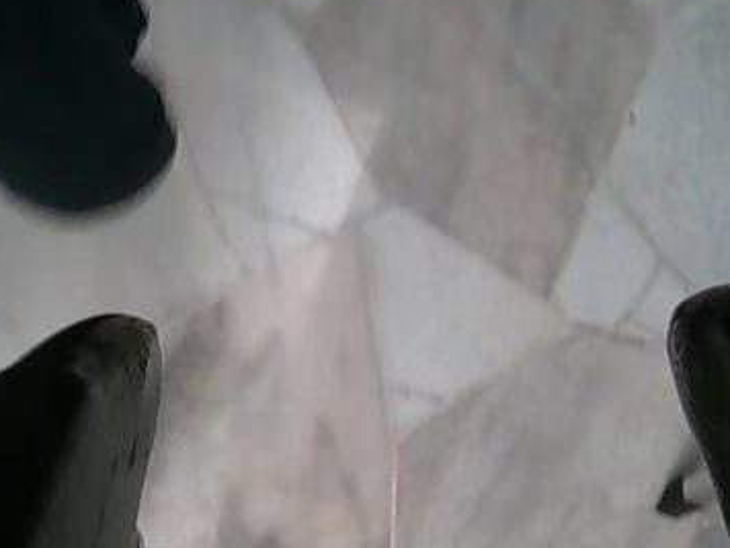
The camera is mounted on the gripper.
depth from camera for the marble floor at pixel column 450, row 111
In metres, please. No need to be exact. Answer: 0.68 metres.
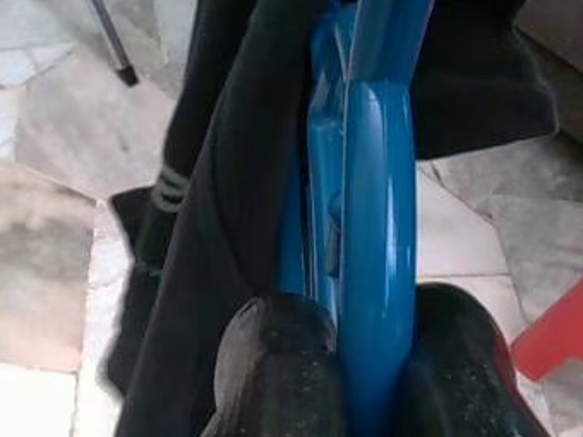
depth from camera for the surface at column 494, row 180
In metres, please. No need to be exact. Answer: 1.19 metres.
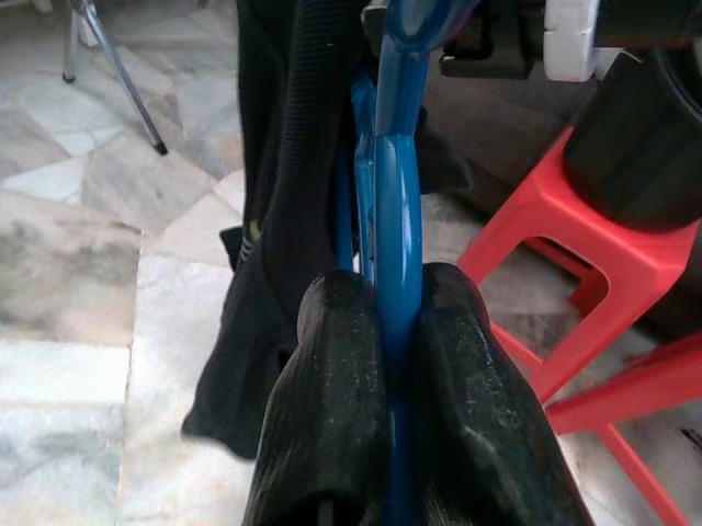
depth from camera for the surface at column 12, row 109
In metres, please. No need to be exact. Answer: 1.12 metres.
